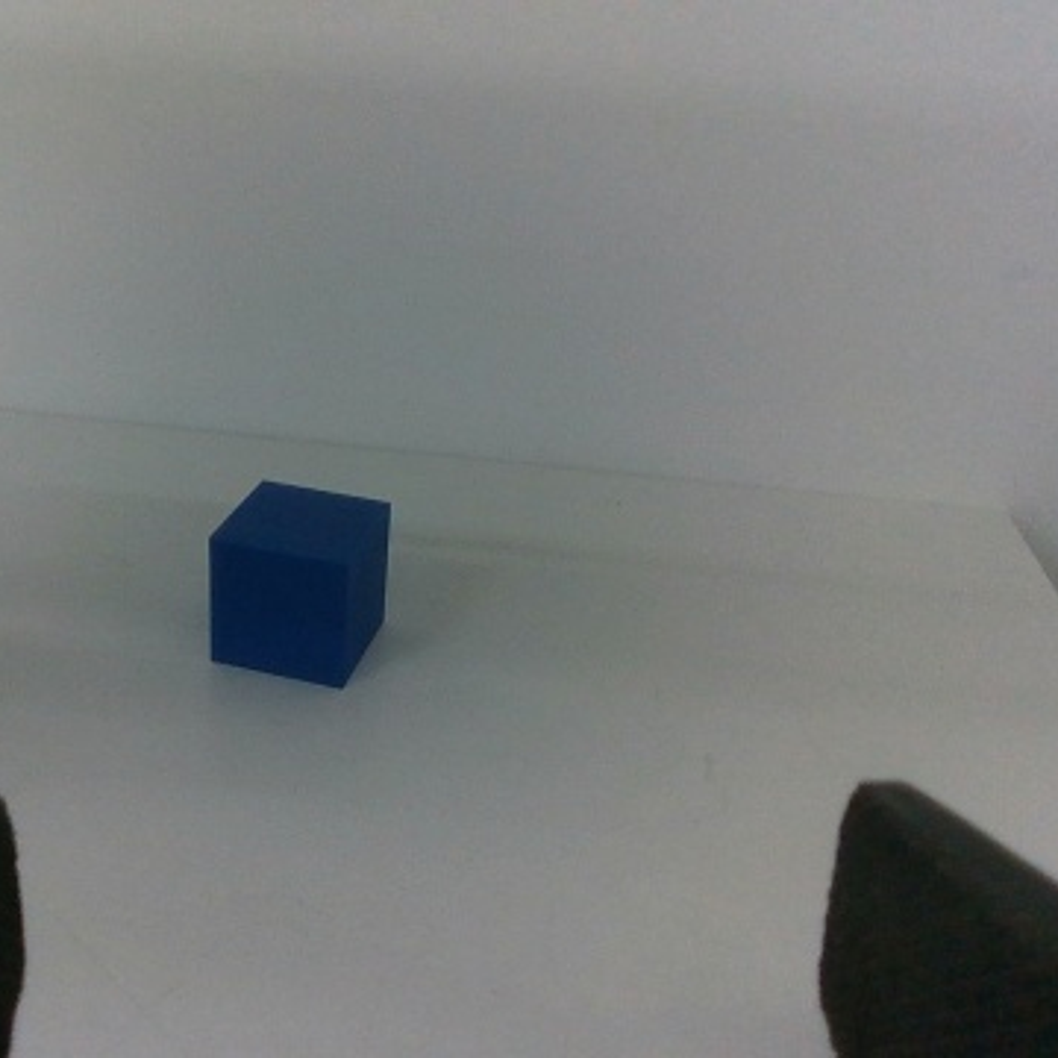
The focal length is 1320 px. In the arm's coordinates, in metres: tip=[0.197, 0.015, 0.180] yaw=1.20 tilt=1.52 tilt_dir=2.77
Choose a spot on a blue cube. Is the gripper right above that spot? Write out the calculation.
Blue cube: pixel (298, 583)
Going straight down, the gripper lands: below the image
Offset right in the image: about -0.021 m
Offset up in the image: about 0.307 m
Image right, in the arm's axes = (cos(yaw), sin(yaw)) = (cos(1.20), sin(1.20)) = (0.362, 0.932)
Image up, in the arm's axes = (-sin(yaw), cos(yaw)) = (-0.932, 0.362)
Move = offset right * image right + offset up * image up = -0.021 * (0.362, 0.932) + 0.307 * (-0.932, 0.362) = (-0.294, 0.092) m
Goal = tip + move = (0.197, 0.015) + (-0.294, 0.092) = (-0.097, 0.107) m
Distance to move = sqrt((-0.294)^2 + 0.092^2) = 0.308 m
Lined up (within 0.02 m)? 0.308 >= 0.02, so no
